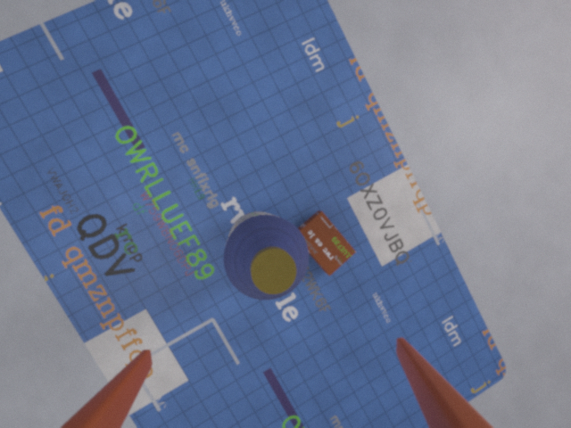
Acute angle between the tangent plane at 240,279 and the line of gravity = 29 degrees
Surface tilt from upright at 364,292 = 90 degrees
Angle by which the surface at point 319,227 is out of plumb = 90 degrees
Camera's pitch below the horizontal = 83 degrees
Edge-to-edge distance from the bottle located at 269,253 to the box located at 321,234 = 0.6 cm
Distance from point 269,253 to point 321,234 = 19.3 cm
